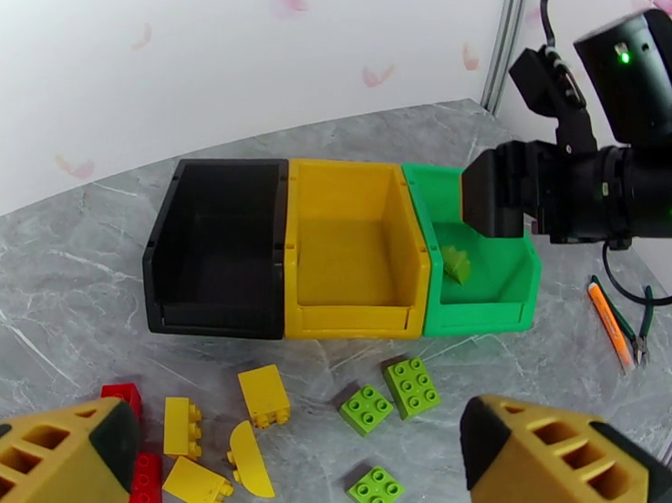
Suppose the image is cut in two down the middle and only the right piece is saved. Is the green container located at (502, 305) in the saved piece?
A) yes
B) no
A
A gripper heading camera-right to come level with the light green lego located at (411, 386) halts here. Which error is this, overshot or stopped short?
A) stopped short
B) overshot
A
